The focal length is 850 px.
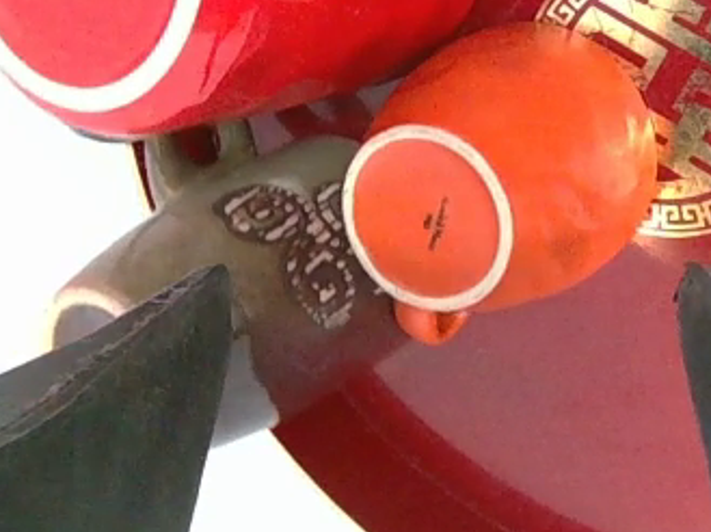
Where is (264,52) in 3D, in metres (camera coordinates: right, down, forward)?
(-0.016, -0.038, 0.152)

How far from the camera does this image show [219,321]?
0.148 m

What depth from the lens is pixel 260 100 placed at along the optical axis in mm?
167

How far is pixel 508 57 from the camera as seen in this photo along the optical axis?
17.6 centimetres

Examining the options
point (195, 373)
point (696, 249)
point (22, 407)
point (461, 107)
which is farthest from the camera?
point (696, 249)

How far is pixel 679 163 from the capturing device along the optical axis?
0.188 metres

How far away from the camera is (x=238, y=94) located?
15.9 cm

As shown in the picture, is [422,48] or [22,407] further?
[422,48]

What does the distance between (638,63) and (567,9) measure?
0.070ft

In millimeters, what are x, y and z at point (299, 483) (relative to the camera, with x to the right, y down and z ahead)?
(-18, 74, 303)

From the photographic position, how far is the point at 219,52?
5.72 inches

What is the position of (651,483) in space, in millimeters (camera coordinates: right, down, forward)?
(79, 58, 223)

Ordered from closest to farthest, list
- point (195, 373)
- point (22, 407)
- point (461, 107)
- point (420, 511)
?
point (22, 407) → point (195, 373) → point (461, 107) → point (420, 511)

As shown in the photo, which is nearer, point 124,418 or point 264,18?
point 124,418

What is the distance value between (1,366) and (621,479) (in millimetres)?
251

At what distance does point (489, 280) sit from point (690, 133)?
6.4 centimetres

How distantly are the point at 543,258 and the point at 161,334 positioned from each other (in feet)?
0.257

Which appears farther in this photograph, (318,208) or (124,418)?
(318,208)

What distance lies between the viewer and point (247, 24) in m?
0.144

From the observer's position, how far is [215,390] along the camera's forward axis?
0.146 m

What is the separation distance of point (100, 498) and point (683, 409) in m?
0.156

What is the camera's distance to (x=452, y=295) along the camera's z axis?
16.8 cm

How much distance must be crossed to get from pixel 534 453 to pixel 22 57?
165 millimetres
